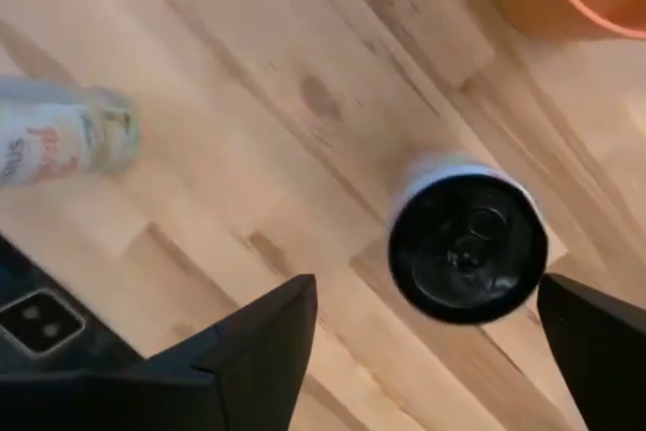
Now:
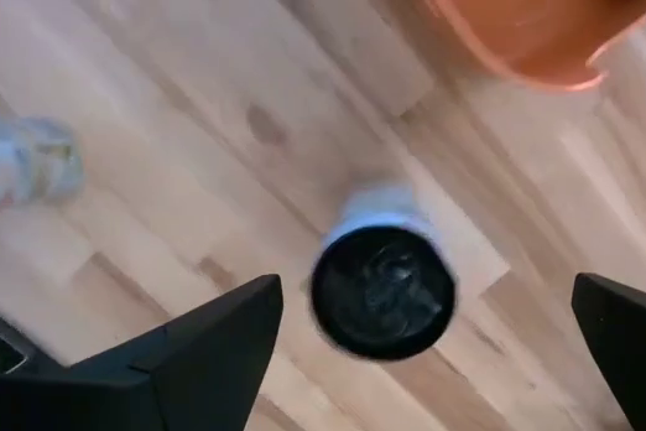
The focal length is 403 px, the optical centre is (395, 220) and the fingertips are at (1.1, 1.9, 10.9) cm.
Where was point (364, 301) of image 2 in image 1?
[445, 262]
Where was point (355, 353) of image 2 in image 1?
[431, 316]
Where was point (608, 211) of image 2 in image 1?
out of view
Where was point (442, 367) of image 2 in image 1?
[490, 350]
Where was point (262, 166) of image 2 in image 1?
[314, 137]
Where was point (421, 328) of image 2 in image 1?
[503, 293]
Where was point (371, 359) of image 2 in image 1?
[446, 324]
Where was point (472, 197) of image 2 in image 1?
[529, 173]
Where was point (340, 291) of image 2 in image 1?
[419, 250]
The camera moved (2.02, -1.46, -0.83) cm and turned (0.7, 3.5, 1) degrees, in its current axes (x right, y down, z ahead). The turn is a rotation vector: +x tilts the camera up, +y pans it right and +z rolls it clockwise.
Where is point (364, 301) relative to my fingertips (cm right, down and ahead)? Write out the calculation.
Match in image 1: (445, 262)
Lens distortion: small
Corrected for the turn = (445, 262) rotated by (-0.7, -3.5, -1) degrees = (421, 266)
Disparity in x = 421 − 364 = 57 px
Pixels from centre = 421 − 395 = 26 px
Depth = (focal length × move right − pixels from centre × move ahead) ÷ disparity = (403 × 2.02 − 26 × (-0.83)) ÷ 57 = (814.06 − (-21.58)) ÷ 57 = 835.64 ÷ 57 = 14.7 cm
Right of the camera = (x − centre x) × depth ÷ focal length = (364 − 395) × 14.7 ÷ 403 = -1.1 cm
Down from the camera = (y − centre y) × depth ÷ focal length = (301 − 220) × 14.7 ÷ 403 = 3.0 cm
From the fingertips = (right, down, depth) − fingertips = (-1.1, 3.0, 14.7) − (1.1, 1.9, 10.9) = (-2.2, 1.1, 3.8) cm
If I closed now, would that point be between the fingertips? no
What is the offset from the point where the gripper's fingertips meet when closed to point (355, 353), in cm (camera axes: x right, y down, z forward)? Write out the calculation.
Match in image 1: (431, 316)
Lens distortion: small
Corrected for the turn = (431, 316) rotated by (-0.7, -3.5, -1) degrees = (408, 320)
Disparity in x = 408 − 355 = 53 px
Pixels from centre = 408 − 395 = 13 px
Depth = (focal length × move right − pixels from centre × move ahead) ÷ disparity = (403 × 2.02 − 13 × (-0.83)) ÷ 53 = (814.06 − (-10.79)) ÷ 53 = 824.85 ÷ 53 = 15.6 cm
Right of the camera = (x − centre x) × depth ÷ focal length = (355 − 395) × 15.6 ÷ 403 = -1.5 cm
Down from the camera = (y − centre y) × depth ÷ focal length = (353 − 220) × 15.6 ÷ 403 = 5.1 cm
From the fingertips = (right, down, depth) − fingertips = (-1.5, 5.1, 15.6) − (1.1, 1.9, 10.9) = (-2.6, 3.2, 4.7) cm
If I closed now, would that point be between the fingertips? no
